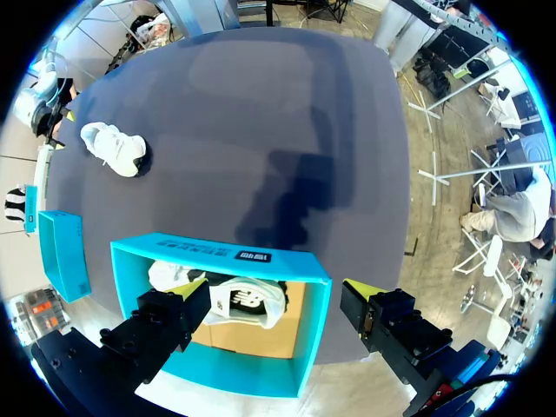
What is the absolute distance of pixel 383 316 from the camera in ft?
0.200

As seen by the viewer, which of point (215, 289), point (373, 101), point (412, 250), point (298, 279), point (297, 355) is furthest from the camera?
point (412, 250)

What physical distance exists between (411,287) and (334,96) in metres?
1.553

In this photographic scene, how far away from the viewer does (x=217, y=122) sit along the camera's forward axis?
0.357m

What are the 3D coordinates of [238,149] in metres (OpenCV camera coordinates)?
(-0.079, -0.130, 0.358)

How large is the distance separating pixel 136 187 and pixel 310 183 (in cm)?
42.1

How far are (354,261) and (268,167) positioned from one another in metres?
0.265

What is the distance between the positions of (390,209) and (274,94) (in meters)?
0.369

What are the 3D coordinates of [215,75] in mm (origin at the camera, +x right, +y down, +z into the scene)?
(-157, -351, 353)

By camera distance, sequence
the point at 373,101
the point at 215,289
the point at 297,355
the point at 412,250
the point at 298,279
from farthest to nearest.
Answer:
the point at 412,250, the point at 373,101, the point at 297,355, the point at 215,289, the point at 298,279

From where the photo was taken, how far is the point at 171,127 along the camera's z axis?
1.177 feet

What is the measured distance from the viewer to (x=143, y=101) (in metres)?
0.357

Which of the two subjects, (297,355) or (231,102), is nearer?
(297,355)

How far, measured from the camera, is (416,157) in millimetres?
1109

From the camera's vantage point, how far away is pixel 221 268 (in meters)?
0.223

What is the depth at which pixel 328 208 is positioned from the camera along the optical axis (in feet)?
1.174

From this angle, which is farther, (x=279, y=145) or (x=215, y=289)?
(x=279, y=145)

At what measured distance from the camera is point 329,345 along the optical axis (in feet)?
1.194

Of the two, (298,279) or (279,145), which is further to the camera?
(279,145)

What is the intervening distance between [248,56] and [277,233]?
0.460 meters

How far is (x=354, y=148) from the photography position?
1.160 ft

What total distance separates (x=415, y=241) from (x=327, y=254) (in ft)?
4.150

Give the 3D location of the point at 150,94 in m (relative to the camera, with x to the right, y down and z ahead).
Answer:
(-0.367, -0.346, 0.356)
